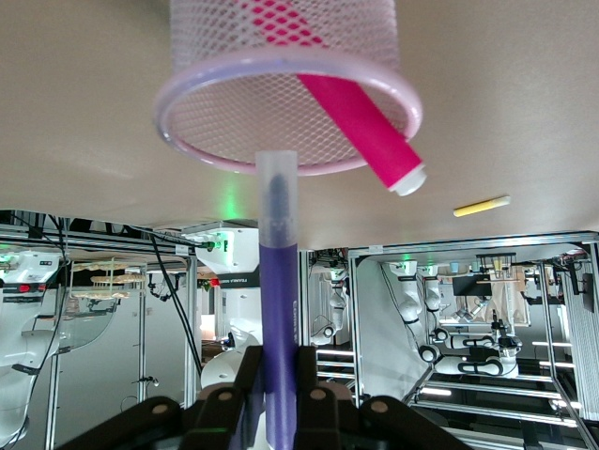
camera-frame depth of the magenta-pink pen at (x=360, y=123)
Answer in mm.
116 mm
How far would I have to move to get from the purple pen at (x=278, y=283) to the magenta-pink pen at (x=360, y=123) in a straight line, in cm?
6.5 cm
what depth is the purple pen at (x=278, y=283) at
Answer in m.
0.138 m
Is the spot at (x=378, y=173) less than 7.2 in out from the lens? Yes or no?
Yes
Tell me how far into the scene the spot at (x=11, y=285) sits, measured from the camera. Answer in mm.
1235 mm
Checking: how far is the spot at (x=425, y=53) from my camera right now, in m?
0.240 m
